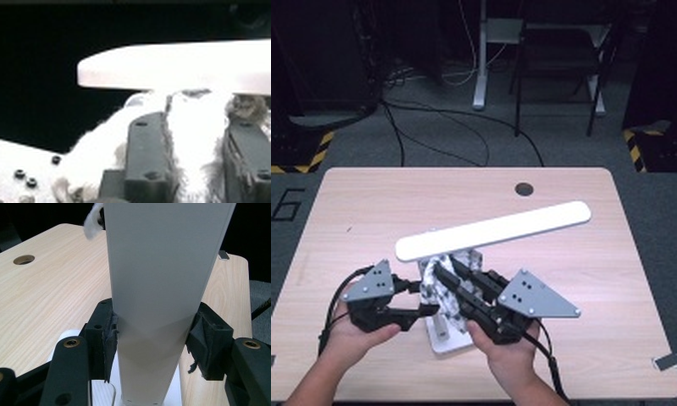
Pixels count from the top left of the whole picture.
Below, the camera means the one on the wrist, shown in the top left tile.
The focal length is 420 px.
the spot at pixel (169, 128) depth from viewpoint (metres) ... 0.113
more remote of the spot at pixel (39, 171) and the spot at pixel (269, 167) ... spot at pixel (39, 171)
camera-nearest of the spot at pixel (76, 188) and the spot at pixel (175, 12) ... spot at pixel (76, 188)
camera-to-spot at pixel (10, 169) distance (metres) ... 0.194
